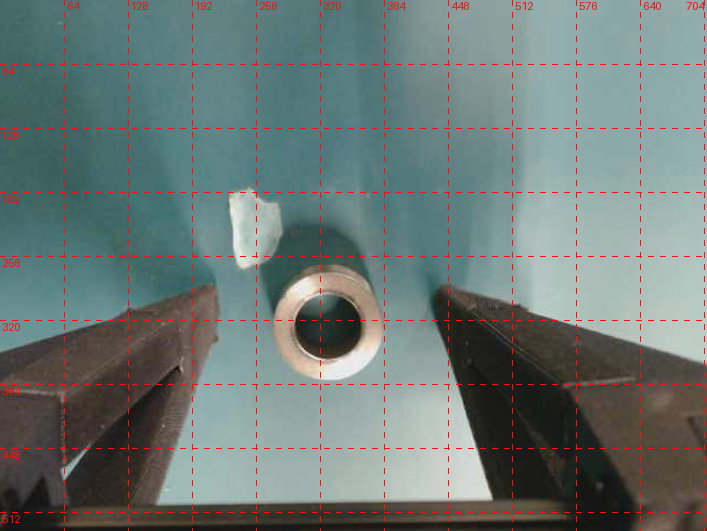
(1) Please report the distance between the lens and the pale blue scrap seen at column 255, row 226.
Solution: 0.16 m
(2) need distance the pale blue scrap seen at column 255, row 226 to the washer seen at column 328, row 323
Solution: 0.03 m
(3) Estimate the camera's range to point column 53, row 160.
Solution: 0.16 m
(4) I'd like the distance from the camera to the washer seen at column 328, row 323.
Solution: 0.17 m
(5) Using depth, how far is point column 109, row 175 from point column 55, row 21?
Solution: 0.03 m
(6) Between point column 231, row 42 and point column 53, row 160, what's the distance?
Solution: 0.05 m
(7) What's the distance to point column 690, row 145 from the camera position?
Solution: 0.16 m
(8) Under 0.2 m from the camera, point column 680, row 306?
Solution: yes
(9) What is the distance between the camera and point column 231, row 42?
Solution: 0.15 m
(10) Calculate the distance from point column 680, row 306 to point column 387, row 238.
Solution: 0.07 m
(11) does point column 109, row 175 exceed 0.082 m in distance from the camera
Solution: yes
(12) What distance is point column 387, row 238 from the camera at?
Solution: 0.16 m
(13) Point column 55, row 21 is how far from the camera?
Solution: 0.15 m
